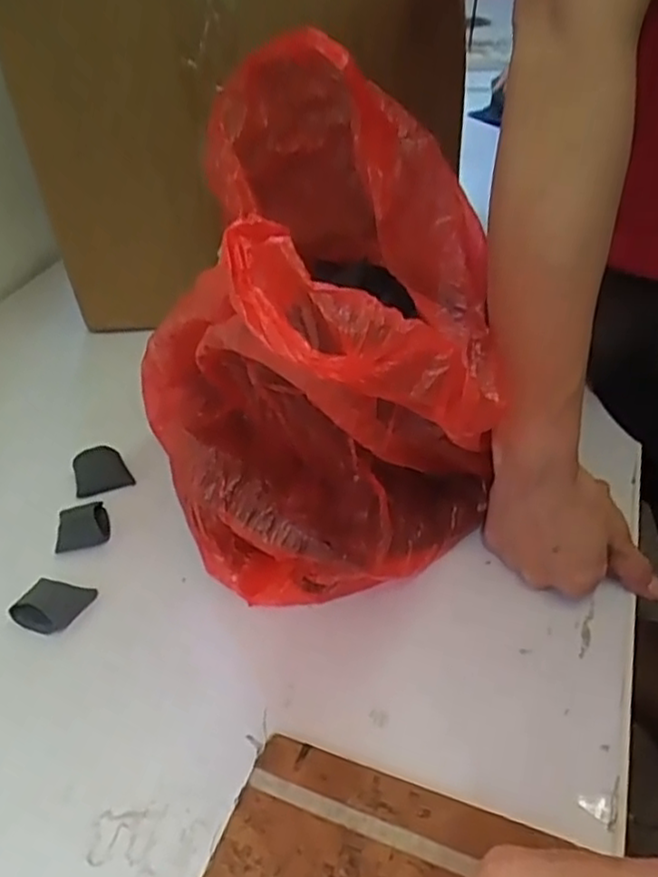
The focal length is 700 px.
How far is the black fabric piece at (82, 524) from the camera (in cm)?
51.1
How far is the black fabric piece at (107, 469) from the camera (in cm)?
54.7
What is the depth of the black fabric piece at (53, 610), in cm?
45.5
